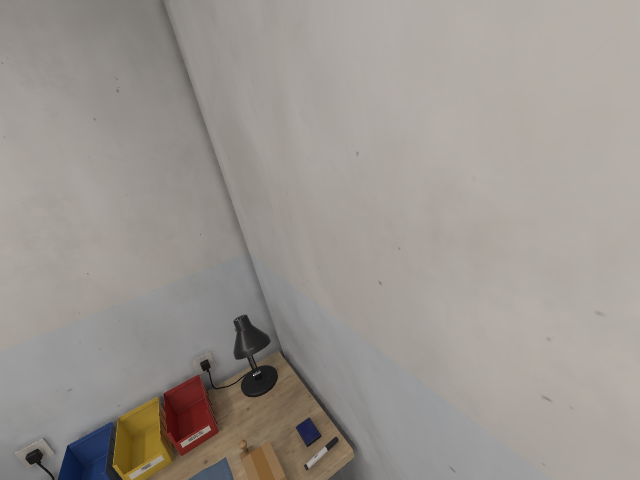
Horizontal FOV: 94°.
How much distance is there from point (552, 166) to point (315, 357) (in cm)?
95.3

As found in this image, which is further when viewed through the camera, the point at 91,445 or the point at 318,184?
the point at 91,445

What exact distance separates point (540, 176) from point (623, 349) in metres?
0.151

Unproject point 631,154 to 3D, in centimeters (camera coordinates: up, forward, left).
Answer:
(5.5, 19.1, -20.1)

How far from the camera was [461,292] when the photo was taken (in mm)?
357

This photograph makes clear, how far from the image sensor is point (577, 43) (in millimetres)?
194

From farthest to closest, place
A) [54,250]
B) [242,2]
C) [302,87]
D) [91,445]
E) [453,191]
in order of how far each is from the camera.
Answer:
[91,445] → [54,250] → [242,2] → [302,87] → [453,191]

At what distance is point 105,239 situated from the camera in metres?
1.075

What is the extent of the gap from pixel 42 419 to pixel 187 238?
82.1 cm

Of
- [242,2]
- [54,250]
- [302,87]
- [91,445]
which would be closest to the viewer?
[302,87]

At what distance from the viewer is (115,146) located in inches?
40.88

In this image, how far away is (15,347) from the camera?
3.300ft

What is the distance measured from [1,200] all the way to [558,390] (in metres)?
1.404

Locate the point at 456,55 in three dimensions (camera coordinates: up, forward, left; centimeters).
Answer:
(16.2, 26.2, -12.0)

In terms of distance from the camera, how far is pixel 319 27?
40.0 cm

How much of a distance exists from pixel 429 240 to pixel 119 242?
3.739 ft

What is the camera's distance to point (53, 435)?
3.636 ft

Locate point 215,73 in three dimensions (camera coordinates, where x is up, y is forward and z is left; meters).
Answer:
(0.470, 0.838, 0.295)

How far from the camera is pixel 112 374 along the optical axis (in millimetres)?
1168

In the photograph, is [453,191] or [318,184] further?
[318,184]

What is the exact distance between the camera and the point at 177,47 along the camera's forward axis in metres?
1.074

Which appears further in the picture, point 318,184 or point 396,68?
point 318,184

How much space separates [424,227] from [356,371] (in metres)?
0.516
